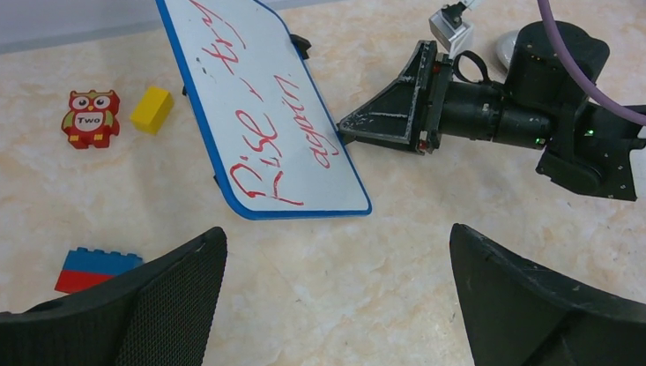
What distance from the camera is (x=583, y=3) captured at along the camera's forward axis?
2.083ft

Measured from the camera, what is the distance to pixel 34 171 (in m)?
0.43

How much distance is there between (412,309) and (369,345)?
61 millimetres

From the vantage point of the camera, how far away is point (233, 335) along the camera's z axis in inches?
15.09

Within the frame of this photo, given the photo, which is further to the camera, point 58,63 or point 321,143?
point 58,63

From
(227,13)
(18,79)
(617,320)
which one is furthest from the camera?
(18,79)

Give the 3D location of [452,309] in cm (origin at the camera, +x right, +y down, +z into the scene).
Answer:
(14.3, 13.9, 41.1)

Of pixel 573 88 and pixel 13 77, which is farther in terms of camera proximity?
pixel 13 77

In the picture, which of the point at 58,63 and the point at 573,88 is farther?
the point at 58,63

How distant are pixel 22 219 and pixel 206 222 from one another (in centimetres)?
19.0

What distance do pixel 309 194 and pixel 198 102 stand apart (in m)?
0.12

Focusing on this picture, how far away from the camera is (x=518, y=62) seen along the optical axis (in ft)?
1.04

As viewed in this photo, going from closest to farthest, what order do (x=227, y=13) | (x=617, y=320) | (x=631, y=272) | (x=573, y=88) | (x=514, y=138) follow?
(x=617, y=320) < (x=573, y=88) < (x=514, y=138) < (x=227, y=13) < (x=631, y=272)

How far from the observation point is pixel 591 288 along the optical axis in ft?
0.28

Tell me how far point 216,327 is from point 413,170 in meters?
0.29

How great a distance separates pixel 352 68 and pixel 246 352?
38.0 cm

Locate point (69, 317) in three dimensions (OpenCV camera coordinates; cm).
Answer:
(-4.2, 2.3, 6.5)

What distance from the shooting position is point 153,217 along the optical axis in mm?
424

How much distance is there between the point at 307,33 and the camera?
0.55 metres

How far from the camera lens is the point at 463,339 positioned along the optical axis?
0.40 meters

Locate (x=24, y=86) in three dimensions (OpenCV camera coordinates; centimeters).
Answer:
(-36.3, -11.7, 47.4)

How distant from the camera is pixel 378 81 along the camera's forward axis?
52.6cm

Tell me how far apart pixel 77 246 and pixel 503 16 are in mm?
674
